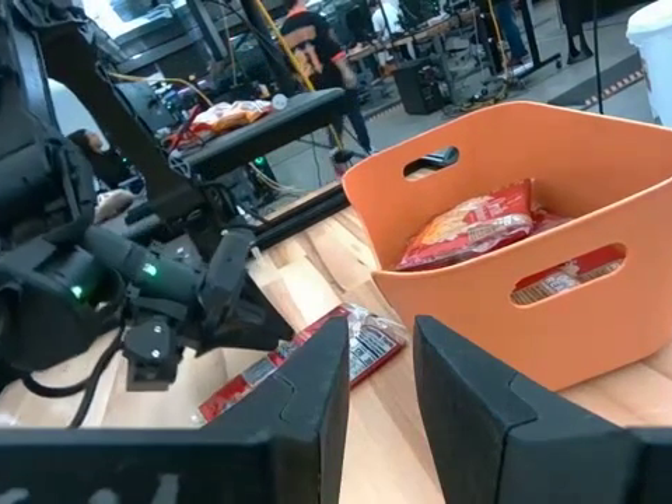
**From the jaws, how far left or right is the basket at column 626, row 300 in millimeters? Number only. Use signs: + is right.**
146

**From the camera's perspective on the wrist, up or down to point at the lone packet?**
down

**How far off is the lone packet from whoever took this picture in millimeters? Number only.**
372

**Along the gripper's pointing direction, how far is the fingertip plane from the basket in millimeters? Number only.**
129

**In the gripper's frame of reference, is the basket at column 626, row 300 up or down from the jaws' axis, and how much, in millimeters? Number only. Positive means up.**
-56

